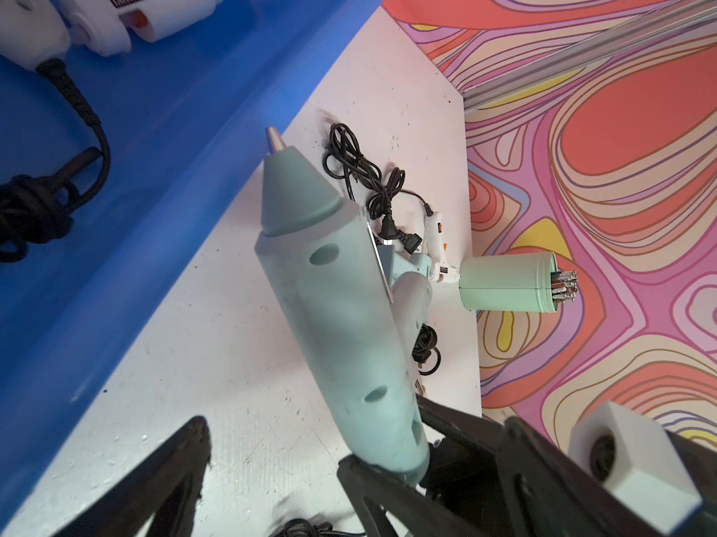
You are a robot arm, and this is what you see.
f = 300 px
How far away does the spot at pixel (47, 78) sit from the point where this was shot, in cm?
14.9 centimeters.
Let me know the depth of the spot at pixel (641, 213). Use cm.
55.2 centimeters.
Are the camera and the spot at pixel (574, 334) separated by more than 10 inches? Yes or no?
Yes.
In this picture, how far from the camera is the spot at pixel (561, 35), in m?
0.566 meters.
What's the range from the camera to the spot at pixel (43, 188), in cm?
13.8 centimeters.
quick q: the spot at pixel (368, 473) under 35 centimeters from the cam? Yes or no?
Yes.
